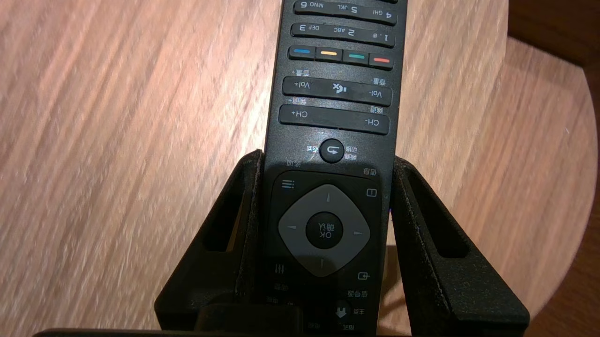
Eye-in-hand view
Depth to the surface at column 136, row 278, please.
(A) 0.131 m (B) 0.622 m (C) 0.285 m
(A) 0.131 m

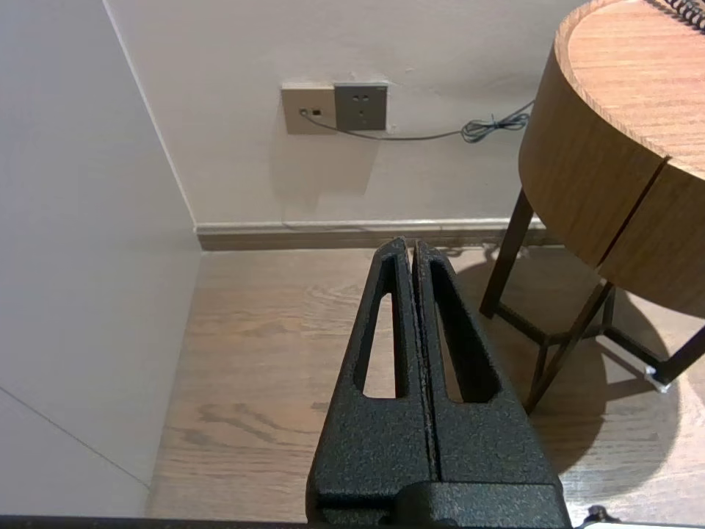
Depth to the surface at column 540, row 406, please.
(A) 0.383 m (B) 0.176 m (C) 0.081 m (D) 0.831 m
(D) 0.831 m

